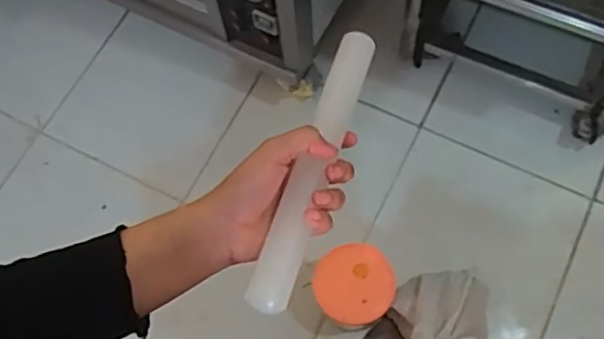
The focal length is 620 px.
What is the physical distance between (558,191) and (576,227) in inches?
3.51

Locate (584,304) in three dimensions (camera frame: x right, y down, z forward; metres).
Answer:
(0.595, 0.284, 1.298)

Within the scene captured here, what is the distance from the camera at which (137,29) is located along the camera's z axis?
1.484 metres

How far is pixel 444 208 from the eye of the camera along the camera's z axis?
4.578 feet

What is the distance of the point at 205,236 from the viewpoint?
1.275 feet

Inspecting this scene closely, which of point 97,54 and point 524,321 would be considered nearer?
point 524,321

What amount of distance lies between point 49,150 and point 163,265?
1225mm

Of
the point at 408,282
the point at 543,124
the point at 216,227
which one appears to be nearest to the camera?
the point at 216,227

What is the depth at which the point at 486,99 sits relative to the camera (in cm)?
146.1

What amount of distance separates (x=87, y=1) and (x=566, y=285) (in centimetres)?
127.5

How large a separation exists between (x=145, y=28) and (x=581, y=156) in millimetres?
1066

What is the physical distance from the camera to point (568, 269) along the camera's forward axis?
1323 millimetres

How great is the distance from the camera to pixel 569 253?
1.332 m

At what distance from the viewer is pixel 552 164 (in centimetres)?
140.7

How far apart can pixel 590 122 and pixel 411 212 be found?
43.2cm

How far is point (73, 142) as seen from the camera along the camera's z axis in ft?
4.925

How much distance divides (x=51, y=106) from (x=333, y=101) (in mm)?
1247

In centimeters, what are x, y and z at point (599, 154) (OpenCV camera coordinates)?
(67.3, -3.4, 139.6)

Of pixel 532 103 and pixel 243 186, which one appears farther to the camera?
pixel 532 103

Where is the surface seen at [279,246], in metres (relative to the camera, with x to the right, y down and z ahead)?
(-0.014, 0.048, 0.387)

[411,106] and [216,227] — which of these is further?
[411,106]

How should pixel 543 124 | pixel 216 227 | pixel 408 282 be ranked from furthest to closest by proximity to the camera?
pixel 543 124 > pixel 408 282 > pixel 216 227

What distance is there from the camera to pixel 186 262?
39.0 cm
